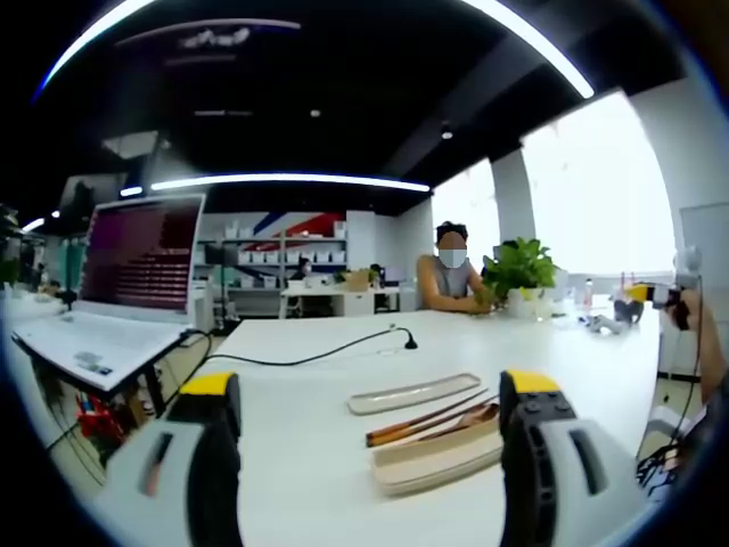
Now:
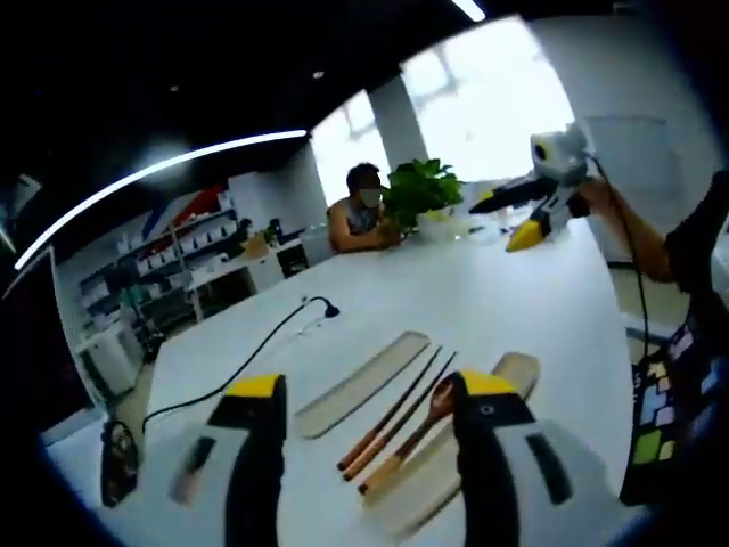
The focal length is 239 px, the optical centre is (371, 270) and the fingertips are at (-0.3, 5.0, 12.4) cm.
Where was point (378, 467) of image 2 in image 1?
[399, 444]
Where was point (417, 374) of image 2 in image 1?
[459, 400]
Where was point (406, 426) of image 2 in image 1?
[435, 427]
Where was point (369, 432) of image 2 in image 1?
[403, 422]
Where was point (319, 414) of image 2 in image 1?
[371, 401]
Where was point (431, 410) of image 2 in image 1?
[459, 422]
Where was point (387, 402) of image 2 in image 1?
[428, 410]
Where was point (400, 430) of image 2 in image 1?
[430, 428]
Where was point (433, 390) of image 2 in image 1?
[467, 412]
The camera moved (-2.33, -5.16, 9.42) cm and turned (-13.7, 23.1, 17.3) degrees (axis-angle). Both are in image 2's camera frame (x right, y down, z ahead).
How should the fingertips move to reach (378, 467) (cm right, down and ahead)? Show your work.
In image 1: (399, 444)
Lens distortion: too large to triangulate
Estimated depth ≈ 17.3 cm
Right of the camera ≈ 0.7 cm
Down from the camera ≈ 19.1 cm
Offset = (right, down, depth) - fingertips = (0.7, 19.1, 17.3) - (-0.3, 5.0, 12.4) = (1.0, 14.1, 4.9) cm
If I closed now, would that point be between the fingertips? no
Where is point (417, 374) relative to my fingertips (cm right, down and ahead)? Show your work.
In image 1: (459, 400)
Lens distortion: too large to triangulate
Estimated depth ≈ 30.1 cm
Right of the camera ≈ 6.3 cm
Down from the camera ≈ 14.1 cm
Offset = (right, down, depth) - fingertips = (6.3, 14.1, 30.1) - (-0.3, 5.0, 12.4) = (6.6, 9.1, 17.7) cm
If I closed now, would that point be between the fingertips? no
